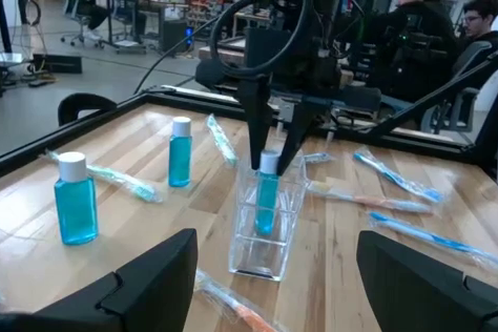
Question: Would translating the gripper in the image's +x direction increase its horizontal distance from the toothbrushing station at x=247, y=247?
a: No
b: Yes
Answer: b

Question: The spot occupied by the toothbrushing station at x=247, y=247 is where the small blue bottle at x=267, y=200 needs to end up; what move in the camera's left/right, up/down and forward/back directions gets it there?
a: 21 millimeters left; 51 millimeters down; 3 millimeters forward
b: 21 millimeters right; 51 millimeters down; 3 millimeters forward
c: 21 millimeters left; 51 millimeters up; 3 millimeters forward
d: 21 millimeters right; 51 millimeters up; 3 millimeters forward
Answer: a

